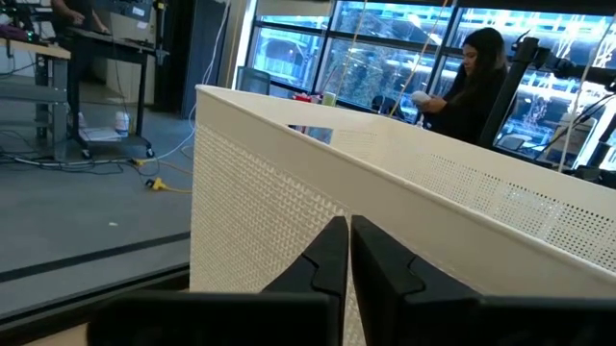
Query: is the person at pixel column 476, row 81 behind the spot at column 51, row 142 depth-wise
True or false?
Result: false
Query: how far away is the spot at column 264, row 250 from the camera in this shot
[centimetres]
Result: 18.3 centimetres.
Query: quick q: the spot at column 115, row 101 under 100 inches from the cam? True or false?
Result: false
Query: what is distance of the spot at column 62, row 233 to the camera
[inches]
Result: Maybe 64.7 inches.
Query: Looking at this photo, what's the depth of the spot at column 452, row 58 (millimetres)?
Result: 3286 millimetres, roughly.
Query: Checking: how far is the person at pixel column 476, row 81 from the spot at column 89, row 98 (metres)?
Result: Roughly 3.680 metres.
